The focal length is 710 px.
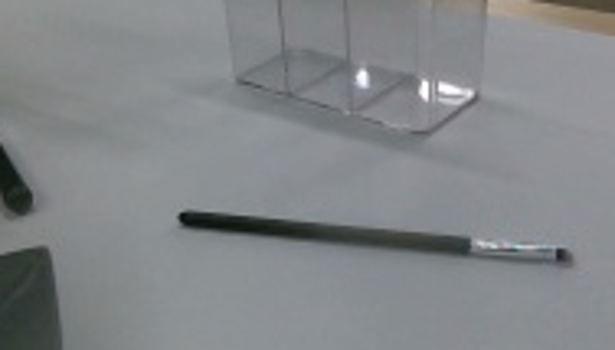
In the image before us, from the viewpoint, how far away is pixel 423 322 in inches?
8.92

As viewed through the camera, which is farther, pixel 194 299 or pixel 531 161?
pixel 531 161

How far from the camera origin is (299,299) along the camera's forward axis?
0.791ft

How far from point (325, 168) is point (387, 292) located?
8.9 cm

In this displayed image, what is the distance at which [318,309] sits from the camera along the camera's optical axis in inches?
9.29

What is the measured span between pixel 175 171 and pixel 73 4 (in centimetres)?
28.5

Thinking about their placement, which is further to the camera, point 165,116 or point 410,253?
point 165,116

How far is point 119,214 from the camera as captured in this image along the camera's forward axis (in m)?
0.30

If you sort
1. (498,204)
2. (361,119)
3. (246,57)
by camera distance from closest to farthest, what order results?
(498,204), (361,119), (246,57)

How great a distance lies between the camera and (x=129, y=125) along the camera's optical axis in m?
0.37

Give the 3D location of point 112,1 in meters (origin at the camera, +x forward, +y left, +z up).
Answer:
(0.549, 0.145, 0.129)

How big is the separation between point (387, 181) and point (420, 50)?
0.06m

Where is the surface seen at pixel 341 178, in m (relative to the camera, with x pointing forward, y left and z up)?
(0.308, -0.015, -0.002)

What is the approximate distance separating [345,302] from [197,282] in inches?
2.13

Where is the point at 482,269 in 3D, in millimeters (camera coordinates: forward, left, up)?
(247, -62, -34)

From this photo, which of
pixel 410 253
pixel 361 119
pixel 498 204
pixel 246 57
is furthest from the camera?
pixel 246 57

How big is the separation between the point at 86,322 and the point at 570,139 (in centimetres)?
22.2

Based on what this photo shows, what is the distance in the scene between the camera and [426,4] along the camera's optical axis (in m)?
0.30

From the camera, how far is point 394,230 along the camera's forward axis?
0.27m

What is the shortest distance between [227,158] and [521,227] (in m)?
0.14

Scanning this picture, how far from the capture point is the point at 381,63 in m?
0.33

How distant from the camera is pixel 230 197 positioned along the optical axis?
30.1 cm

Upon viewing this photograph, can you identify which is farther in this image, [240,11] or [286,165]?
[240,11]
